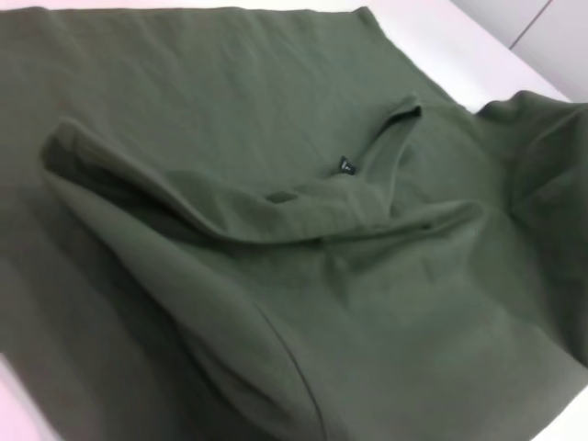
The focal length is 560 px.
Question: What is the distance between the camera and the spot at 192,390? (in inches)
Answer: It's about 9.7 in away.

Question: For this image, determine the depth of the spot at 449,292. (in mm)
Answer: Depth: 380 mm.

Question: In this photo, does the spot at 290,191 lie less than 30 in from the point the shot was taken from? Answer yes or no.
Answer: yes

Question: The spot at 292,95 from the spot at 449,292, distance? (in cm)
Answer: 19.9 cm or so.

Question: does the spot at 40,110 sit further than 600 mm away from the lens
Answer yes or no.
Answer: no

